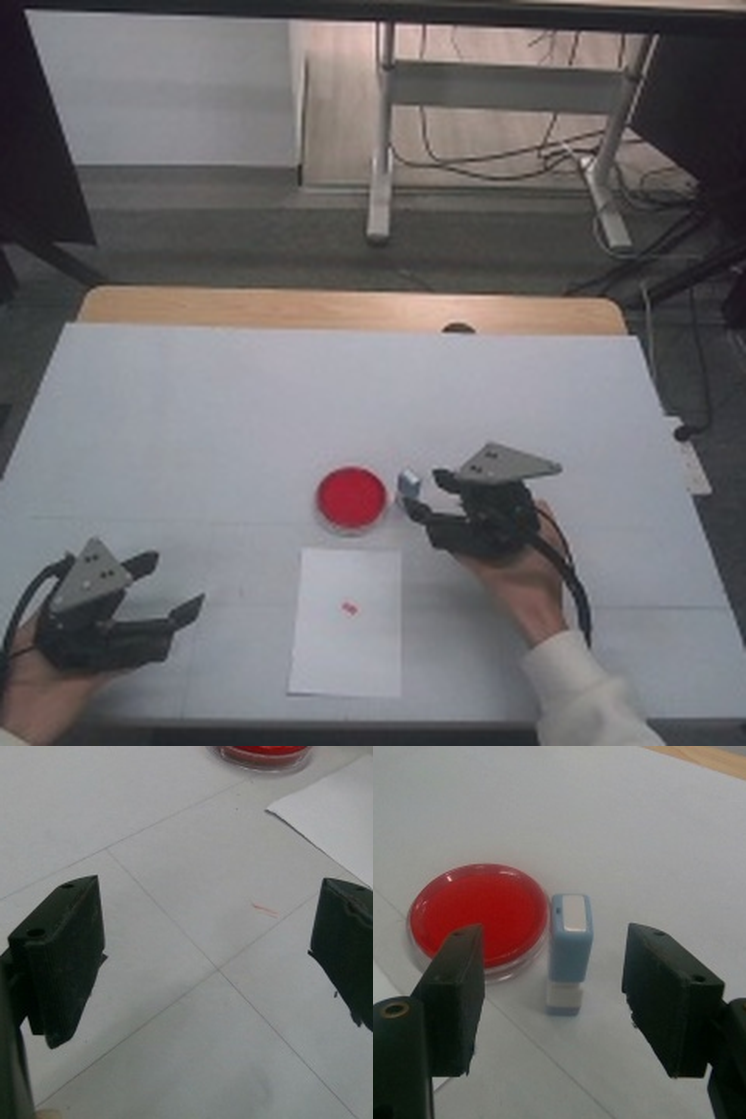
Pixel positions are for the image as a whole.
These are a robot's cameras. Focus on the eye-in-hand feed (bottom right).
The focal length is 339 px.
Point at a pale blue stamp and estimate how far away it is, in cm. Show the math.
Position in the image: (568, 951)
Endpoints: (551, 953), (590, 955)
Size in pixels = sqrt((590 - 551)^2 + (955 - 953)^2) = 39 px
True size ≈ 1.5 cm
Depth = focal length * true size / size in pixels = 339 * 1.5 / 39 = 13.0 cm
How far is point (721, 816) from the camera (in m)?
0.264
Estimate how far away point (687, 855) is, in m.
0.234
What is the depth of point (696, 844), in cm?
24.2
